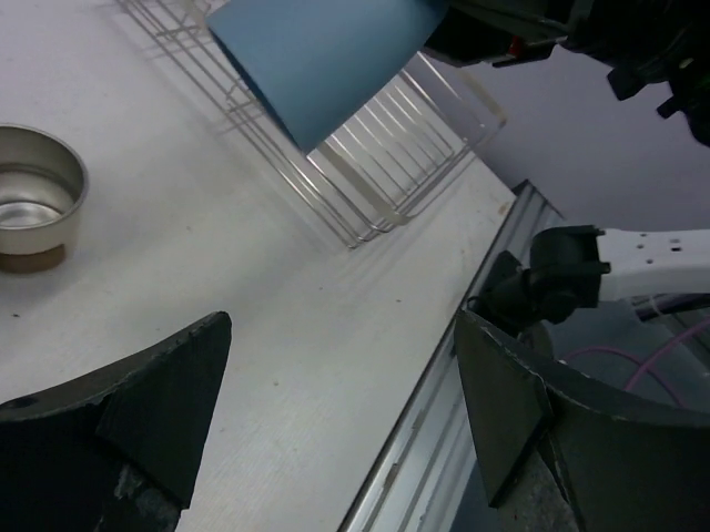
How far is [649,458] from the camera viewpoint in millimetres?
58

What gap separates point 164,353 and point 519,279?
45.2 cm

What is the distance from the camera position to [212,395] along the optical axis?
0.448 ft

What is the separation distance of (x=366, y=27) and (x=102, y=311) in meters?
0.28

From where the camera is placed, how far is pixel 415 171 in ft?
1.99

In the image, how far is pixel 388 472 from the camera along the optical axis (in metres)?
0.40

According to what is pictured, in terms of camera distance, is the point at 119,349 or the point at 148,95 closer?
the point at 119,349

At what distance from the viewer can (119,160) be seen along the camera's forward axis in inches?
15.32

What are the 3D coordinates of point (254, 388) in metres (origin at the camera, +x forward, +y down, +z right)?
(0.366, 0.101, -0.091)

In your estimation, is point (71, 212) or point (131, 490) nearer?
point (131, 490)

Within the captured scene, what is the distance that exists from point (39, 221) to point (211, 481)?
9.38 inches

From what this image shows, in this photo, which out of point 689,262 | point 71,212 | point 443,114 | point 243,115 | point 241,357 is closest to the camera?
point 71,212

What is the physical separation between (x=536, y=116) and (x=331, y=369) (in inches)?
20.62

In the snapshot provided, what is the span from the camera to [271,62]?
0.19 meters

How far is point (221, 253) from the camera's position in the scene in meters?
0.40

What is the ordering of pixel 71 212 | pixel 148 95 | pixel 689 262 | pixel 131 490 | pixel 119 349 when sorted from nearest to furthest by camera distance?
pixel 131 490
pixel 71 212
pixel 119 349
pixel 689 262
pixel 148 95

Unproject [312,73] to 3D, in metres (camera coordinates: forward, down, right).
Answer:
(0.200, -0.091, -0.023)

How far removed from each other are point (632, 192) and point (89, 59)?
2.439 feet

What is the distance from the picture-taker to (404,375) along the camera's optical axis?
453 mm

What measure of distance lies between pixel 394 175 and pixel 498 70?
0.26 meters

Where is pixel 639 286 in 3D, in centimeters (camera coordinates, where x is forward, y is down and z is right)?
(41.9, 1.7, 27.2)

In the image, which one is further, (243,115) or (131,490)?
(243,115)

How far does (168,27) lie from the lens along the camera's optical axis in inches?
19.14
